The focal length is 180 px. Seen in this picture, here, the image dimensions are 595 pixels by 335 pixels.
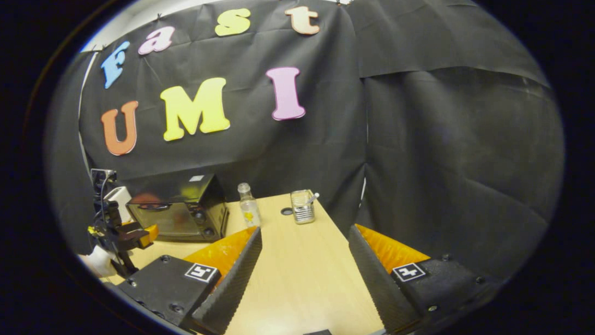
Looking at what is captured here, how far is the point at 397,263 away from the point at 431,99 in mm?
682

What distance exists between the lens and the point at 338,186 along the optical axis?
3.290 feet

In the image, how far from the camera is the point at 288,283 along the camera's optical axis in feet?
1.132

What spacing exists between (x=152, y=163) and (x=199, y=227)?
52.8 cm

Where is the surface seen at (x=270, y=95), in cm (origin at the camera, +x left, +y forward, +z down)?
(13.0, 76.2, -39.2)

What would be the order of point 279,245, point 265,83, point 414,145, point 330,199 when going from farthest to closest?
1. point 330,199
2. point 265,83
3. point 414,145
4. point 279,245

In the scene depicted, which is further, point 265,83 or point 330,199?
point 330,199

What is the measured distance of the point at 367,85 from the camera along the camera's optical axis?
0.795m

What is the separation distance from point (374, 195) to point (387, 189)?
0.424 feet

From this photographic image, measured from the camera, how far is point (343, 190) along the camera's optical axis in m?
1.025

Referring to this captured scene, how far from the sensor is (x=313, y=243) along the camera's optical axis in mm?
486

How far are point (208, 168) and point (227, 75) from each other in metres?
0.537

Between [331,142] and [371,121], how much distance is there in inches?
10.17

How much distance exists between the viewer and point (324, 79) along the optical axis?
2.641 feet

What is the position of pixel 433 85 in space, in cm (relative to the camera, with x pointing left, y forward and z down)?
(-50.4, 42.4, -33.8)

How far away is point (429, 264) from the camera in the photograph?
61mm

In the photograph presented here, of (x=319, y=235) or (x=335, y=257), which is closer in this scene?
(x=335, y=257)

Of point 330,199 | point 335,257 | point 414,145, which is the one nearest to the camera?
point 335,257

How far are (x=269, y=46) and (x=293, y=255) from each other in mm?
1030

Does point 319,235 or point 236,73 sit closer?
point 319,235

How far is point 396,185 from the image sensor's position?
76.8 cm

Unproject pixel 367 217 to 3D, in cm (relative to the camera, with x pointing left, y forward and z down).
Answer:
(-46.5, 105.7, 38.8)

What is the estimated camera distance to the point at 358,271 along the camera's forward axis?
35.4cm
